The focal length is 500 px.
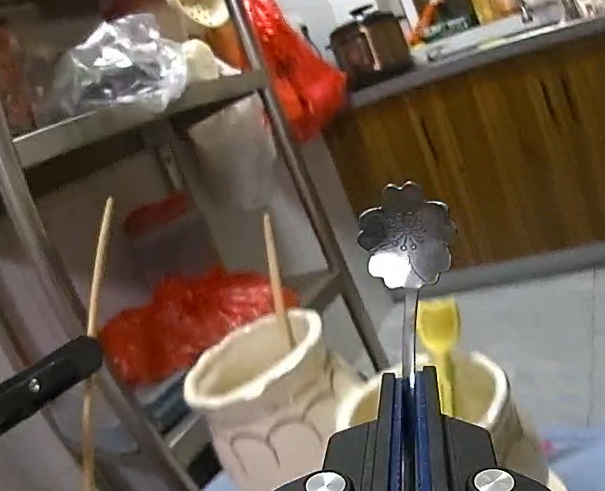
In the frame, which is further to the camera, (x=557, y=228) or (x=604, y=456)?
(x=557, y=228)

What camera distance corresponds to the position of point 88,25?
1.012m

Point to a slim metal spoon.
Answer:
(408,379)

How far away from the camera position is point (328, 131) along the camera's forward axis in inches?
67.57

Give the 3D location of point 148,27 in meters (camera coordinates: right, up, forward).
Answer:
(-0.256, 0.336, 0.700)

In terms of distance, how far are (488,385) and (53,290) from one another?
511 mm

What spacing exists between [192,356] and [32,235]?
302mm

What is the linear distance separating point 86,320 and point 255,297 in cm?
32.1

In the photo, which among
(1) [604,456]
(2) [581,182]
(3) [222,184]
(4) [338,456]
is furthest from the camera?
(2) [581,182]

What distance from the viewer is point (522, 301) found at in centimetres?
145.7

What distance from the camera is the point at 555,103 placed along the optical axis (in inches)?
50.28

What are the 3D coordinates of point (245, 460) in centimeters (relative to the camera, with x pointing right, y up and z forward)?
(-3.1, -10.3, 22.5)

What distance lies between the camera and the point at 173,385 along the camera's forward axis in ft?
2.221

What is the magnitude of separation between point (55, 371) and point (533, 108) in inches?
57.08

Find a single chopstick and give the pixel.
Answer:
[277,282]

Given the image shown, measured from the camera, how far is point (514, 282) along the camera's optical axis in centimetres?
157.8

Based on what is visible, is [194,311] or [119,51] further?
[194,311]

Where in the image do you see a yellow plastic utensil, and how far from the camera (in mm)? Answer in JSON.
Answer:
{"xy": [439, 333], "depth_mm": 228}

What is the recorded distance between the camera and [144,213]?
1006 millimetres

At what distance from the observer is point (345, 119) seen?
1664 millimetres

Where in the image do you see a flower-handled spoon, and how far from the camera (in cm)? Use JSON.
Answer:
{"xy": [408, 225], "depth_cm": 13.8}
